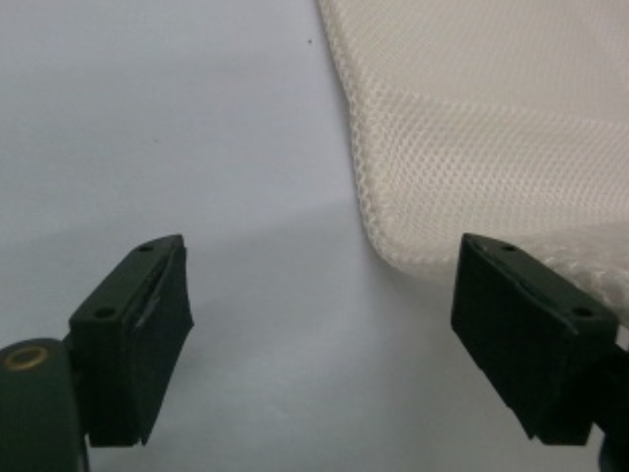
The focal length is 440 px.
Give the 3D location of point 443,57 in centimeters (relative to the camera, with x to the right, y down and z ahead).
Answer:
(6.5, -9.0, 22.6)

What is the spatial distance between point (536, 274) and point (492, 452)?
95mm

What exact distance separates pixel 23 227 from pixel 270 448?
3.84 inches

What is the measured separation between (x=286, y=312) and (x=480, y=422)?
0.254ft

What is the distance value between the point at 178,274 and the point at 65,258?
0.057 meters

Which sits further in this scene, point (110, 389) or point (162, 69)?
point (162, 69)

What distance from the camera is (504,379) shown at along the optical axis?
0.087 meters

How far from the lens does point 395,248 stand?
16.4cm

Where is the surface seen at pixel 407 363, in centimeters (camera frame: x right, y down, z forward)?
(3.2, 4.4, 15.3)

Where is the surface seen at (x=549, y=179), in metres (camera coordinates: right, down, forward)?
(0.109, -0.027, 0.214)

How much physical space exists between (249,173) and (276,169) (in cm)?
1.1

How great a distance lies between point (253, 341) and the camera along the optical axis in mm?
136

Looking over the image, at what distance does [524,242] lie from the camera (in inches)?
7.23

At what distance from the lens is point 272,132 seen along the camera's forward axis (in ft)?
0.563

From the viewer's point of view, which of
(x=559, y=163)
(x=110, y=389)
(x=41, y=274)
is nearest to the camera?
(x=110, y=389)

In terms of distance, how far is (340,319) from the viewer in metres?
0.151

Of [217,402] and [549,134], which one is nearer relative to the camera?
[217,402]

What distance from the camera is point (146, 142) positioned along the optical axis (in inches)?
5.89

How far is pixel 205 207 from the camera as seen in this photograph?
14.8 centimetres

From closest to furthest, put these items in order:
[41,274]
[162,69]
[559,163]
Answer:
[41,274], [162,69], [559,163]

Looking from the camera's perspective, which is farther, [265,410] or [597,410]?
[265,410]

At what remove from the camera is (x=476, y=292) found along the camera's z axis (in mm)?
96

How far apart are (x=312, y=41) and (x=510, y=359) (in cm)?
16.6
